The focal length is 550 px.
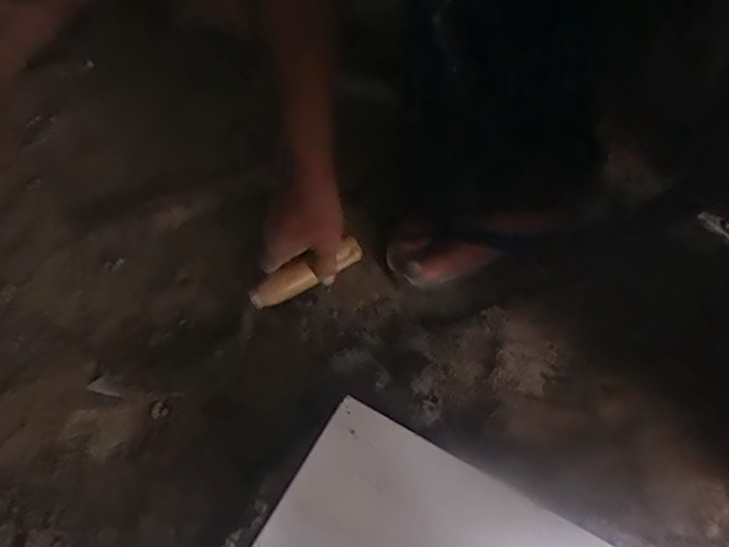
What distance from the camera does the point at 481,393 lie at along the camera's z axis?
53.6cm

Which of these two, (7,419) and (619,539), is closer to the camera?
(619,539)

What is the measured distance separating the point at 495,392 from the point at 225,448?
0.261 meters

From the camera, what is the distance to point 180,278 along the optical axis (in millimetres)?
616

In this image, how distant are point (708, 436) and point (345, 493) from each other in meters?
0.325

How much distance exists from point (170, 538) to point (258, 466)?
0.093 meters

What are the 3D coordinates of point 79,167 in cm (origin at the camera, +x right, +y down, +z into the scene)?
(-39.2, -14.6, 77.2)

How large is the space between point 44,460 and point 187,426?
0.478ft

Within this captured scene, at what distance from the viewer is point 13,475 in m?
0.535

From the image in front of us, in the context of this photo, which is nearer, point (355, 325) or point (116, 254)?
point (355, 325)

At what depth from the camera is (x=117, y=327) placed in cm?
60.1

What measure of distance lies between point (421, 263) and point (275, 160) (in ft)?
0.663

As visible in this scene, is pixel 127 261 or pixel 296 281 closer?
pixel 296 281

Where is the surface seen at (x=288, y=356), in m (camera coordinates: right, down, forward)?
(-0.076, 0.084, 0.557)

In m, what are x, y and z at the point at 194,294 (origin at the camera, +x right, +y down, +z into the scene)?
(-0.187, 0.023, 0.612)

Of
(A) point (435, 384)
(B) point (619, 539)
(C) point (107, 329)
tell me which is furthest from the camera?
(C) point (107, 329)

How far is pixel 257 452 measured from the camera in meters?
0.495

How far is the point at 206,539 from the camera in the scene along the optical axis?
45.6 centimetres

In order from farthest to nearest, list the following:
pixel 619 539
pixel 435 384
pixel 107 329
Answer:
pixel 107 329 > pixel 435 384 > pixel 619 539

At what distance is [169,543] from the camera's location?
47.4cm

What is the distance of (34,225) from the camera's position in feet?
2.264

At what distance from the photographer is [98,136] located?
774mm

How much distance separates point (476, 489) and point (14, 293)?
52.9 cm
